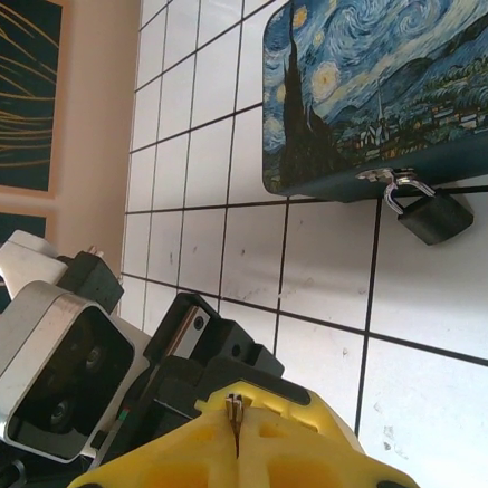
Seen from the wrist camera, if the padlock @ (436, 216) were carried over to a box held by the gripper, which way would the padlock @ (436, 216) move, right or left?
Left
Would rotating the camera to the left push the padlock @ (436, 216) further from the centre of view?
Yes
